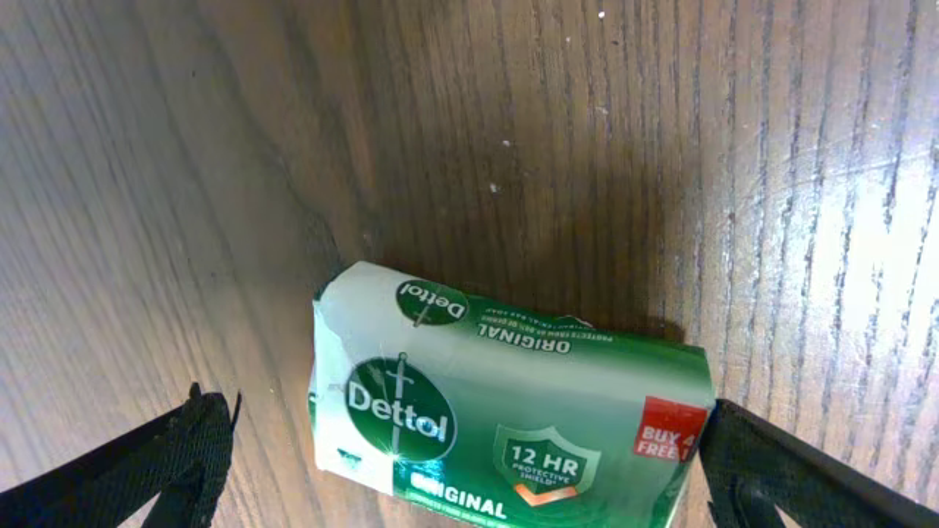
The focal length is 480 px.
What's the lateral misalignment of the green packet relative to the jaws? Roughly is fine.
1 cm to the right.
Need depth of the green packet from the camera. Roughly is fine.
Approx. 9 cm.
